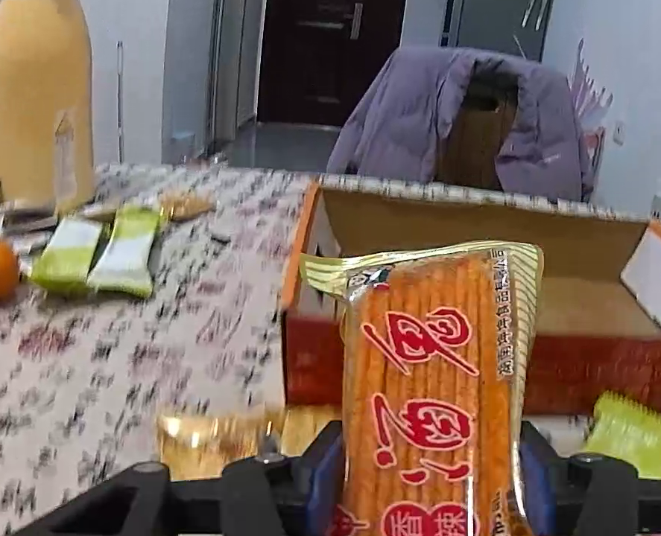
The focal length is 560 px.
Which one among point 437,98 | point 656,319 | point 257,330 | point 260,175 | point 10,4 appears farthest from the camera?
point 437,98

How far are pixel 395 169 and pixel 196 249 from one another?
822 millimetres

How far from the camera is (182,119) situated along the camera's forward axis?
3.043 meters

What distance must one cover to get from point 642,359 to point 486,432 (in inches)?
7.83

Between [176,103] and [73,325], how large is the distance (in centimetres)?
277.6

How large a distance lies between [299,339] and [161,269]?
23.4 centimetres

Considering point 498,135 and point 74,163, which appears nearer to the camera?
point 74,163

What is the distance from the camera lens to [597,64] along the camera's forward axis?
2082 millimetres

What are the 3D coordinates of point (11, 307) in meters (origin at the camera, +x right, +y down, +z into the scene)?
(-0.261, 0.028, 0.397)

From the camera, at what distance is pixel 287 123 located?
4.803m

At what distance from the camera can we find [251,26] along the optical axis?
4.231 m

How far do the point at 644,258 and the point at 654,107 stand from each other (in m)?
1.438

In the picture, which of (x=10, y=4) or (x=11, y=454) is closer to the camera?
(x=11, y=454)

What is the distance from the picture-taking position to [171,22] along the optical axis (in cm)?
257.3

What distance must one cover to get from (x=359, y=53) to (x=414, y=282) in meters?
4.767

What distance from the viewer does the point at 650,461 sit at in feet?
0.716

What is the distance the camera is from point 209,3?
10.195ft

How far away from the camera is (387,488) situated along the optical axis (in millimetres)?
133

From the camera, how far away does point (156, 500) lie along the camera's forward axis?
0.280ft

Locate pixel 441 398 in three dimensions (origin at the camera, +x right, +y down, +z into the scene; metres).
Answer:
(0.030, 0.036, 0.150)

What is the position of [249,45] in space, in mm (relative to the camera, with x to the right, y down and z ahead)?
(-713, -1805, 4273)

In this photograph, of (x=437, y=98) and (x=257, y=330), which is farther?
(x=437, y=98)

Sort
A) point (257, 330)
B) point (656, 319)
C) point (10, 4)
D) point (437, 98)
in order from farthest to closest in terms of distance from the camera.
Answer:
point (437, 98)
point (10, 4)
point (656, 319)
point (257, 330)
